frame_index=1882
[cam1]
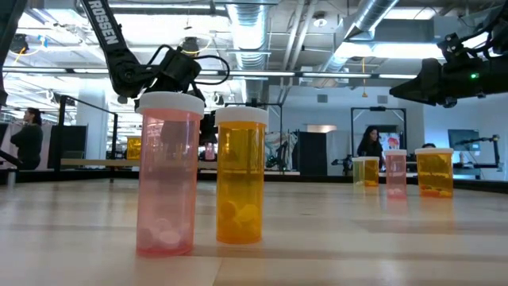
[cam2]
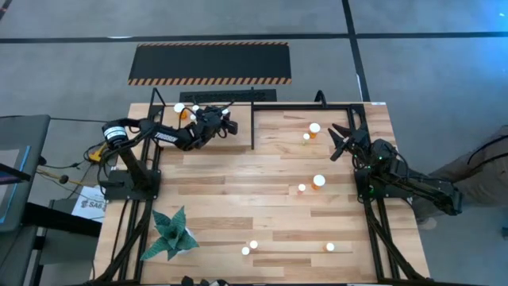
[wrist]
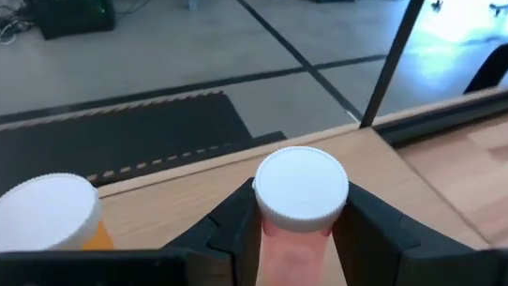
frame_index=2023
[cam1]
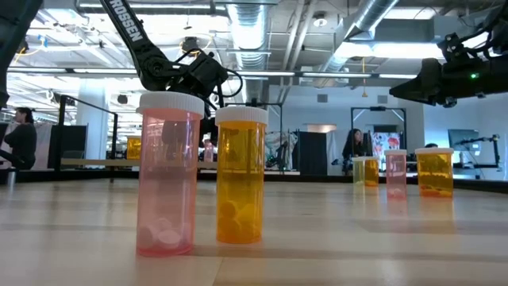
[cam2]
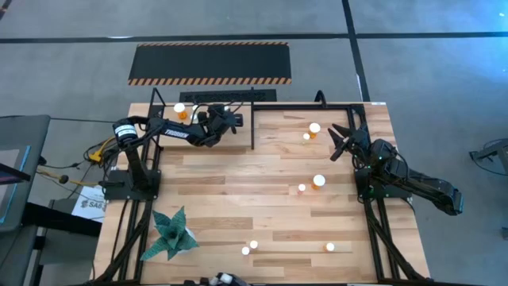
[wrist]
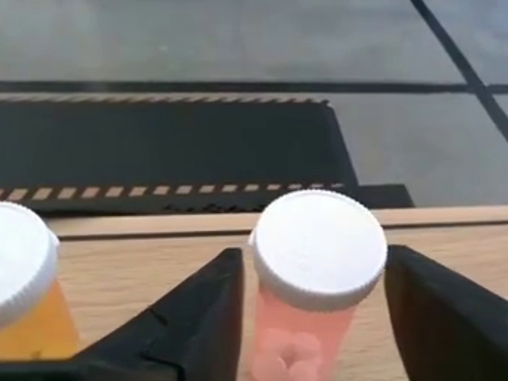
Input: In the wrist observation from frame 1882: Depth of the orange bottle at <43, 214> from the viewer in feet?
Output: 0.3
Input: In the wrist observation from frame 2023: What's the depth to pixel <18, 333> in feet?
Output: 0.3
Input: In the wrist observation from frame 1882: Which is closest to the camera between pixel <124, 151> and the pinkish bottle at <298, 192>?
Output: pinkish bottle at <298, 192>
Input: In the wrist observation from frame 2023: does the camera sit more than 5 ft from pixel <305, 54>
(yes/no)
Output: yes
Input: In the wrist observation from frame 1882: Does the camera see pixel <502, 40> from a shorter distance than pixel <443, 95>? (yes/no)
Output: no
